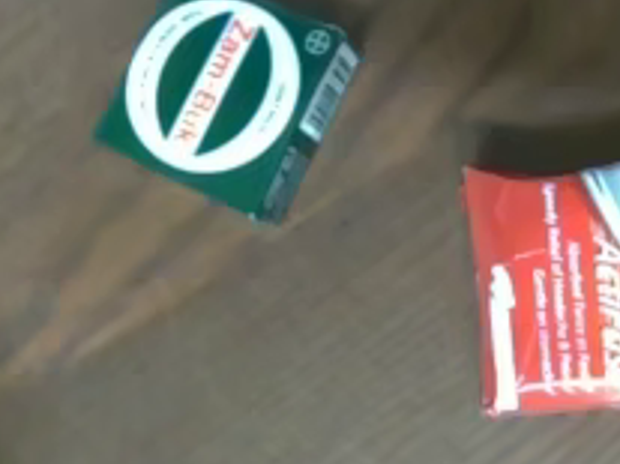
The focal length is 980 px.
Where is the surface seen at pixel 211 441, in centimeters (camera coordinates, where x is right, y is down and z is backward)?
(-3.0, 6.6, -31.2)

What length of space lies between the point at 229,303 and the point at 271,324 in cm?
1.6

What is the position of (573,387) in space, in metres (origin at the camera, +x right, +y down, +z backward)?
(0.070, 0.041, -0.251)

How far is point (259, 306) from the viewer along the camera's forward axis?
0.316 meters

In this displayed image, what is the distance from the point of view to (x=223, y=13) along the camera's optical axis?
308 millimetres

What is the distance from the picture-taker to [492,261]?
0.262 meters

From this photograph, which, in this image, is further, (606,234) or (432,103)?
(432,103)

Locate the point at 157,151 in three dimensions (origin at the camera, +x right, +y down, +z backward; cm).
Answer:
(-4.5, -2.5, -30.6)

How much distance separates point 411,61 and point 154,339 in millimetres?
123

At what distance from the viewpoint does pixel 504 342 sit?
0.843 ft

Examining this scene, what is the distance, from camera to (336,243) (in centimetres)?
31.2

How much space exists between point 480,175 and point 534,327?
4.6 cm

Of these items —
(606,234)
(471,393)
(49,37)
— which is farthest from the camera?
(49,37)

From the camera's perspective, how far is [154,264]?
0.328 meters

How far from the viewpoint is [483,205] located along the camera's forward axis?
267 mm

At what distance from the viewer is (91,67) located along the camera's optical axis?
34.8 cm

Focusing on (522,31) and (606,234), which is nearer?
(606,234)

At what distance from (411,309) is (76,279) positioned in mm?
114

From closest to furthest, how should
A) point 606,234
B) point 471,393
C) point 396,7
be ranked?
point 606,234
point 471,393
point 396,7

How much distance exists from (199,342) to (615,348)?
13.5 cm

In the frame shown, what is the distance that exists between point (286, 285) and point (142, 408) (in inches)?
2.40

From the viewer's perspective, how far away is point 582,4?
302 millimetres
